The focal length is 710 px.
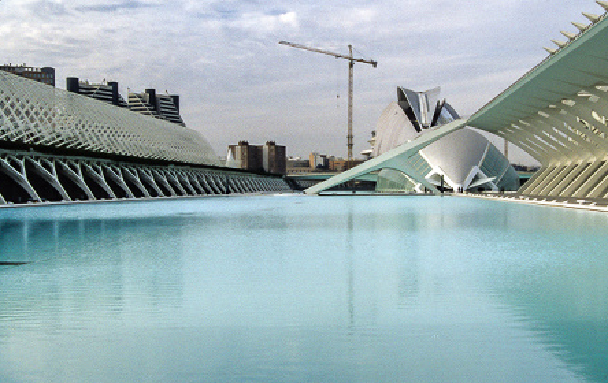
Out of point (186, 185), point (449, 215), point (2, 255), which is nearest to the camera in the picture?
point (2, 255)

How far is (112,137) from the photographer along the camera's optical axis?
201 ft

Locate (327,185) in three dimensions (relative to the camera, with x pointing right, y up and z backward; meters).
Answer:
(1.86, 0.47, -54.17)

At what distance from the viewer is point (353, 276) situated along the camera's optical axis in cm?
693

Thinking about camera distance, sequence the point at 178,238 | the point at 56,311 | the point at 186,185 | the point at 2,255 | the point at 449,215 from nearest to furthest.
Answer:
the point at 56,311 → the point at 2,255 → the point at 178,238 → the point at 449,215 → the point at 186,185

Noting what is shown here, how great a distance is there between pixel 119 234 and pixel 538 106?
28.0 metres

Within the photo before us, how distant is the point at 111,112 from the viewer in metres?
64.4

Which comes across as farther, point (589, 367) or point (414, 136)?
point (414, 136)

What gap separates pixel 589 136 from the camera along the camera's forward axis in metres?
37.4

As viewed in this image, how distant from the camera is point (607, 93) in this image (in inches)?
1134

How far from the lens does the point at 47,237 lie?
43.5 feet

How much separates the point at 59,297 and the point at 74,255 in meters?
3.91

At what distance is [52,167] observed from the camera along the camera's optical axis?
120ft

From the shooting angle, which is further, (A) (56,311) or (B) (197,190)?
(B) (197,190)

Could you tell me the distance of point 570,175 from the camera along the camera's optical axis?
1632 inches

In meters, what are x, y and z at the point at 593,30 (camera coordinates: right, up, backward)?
(8.77, 4.88, -20.84)

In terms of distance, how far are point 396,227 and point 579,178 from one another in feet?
87.2

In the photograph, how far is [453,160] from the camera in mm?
57538

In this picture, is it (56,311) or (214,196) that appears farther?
(214,196)

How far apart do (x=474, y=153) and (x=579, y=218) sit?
40.1 m

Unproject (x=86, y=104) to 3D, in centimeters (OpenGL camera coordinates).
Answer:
(-1766, 715, -6043)

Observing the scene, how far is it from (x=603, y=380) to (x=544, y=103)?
3423 cm

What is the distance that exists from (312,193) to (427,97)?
17509mm
